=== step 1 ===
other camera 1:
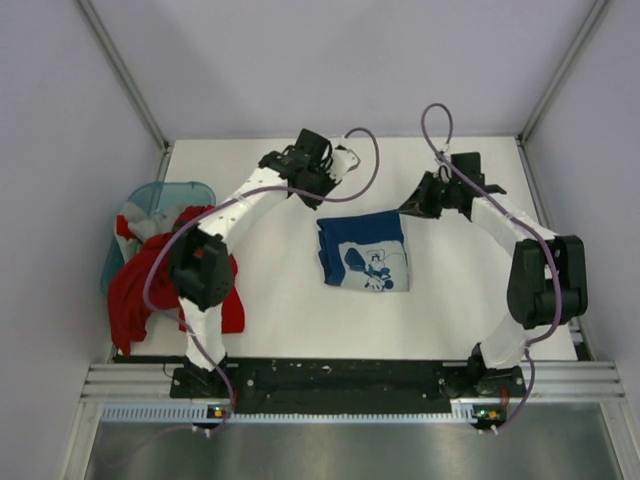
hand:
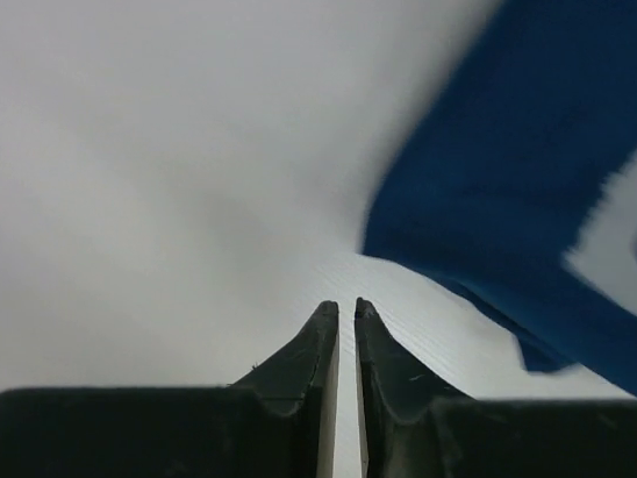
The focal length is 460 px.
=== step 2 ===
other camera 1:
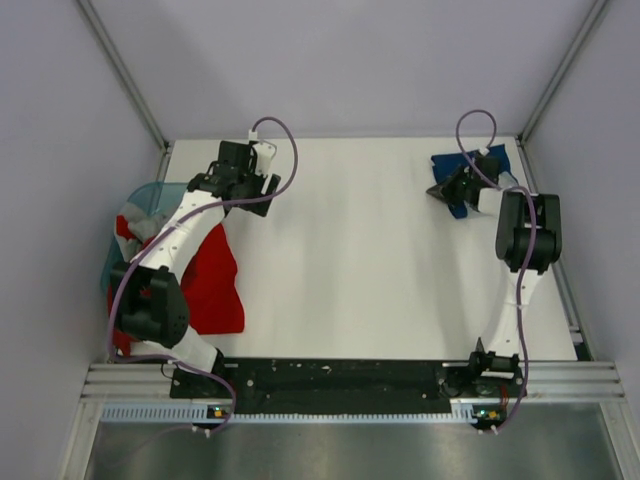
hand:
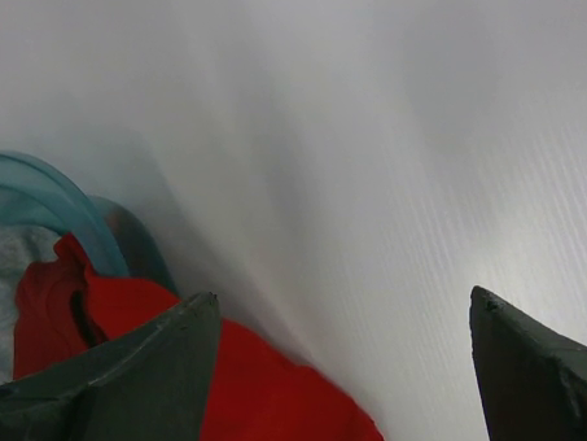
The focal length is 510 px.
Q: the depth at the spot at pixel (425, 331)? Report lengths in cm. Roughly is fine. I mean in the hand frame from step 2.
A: 29 cm.
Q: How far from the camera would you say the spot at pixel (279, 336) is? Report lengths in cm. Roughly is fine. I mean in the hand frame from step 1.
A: 30 cm.
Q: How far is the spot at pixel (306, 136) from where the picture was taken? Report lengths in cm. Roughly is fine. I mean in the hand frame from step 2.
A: 30 cm.
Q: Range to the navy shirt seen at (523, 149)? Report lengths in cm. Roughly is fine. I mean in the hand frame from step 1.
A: 23 cm.
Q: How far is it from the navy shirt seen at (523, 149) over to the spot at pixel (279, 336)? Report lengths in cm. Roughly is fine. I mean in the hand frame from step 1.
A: 19 cm.
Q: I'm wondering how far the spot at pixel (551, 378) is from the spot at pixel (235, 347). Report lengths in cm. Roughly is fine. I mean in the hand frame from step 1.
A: 20 cm.
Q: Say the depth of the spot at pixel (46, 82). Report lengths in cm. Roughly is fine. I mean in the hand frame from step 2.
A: 34 cm.
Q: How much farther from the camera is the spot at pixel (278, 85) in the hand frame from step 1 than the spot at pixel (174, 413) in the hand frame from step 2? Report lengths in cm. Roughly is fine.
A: 14 cm.
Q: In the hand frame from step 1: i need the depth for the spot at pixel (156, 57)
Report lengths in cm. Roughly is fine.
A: 27 cm.
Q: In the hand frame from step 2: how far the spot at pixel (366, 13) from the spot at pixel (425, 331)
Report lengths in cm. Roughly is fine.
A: 18 cm.
